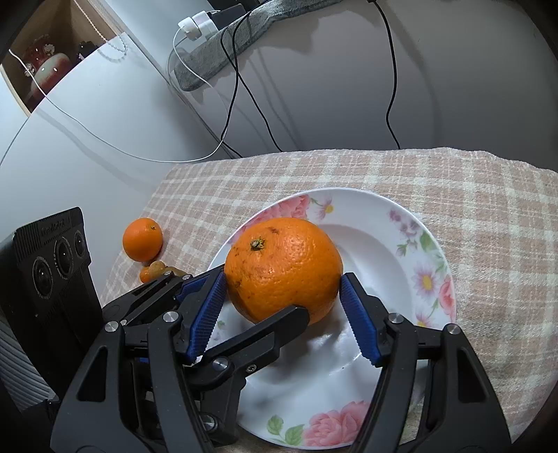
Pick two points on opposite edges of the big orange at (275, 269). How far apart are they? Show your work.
Actual span ≈ 7.0 cm
Edges: (224, 269), (342, 271)
Span in pixels = √((342 - 224)² + (271 - 269)²) = 118 px
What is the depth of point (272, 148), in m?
0.516
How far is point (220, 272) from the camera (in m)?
0.119
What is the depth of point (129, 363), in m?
0.055
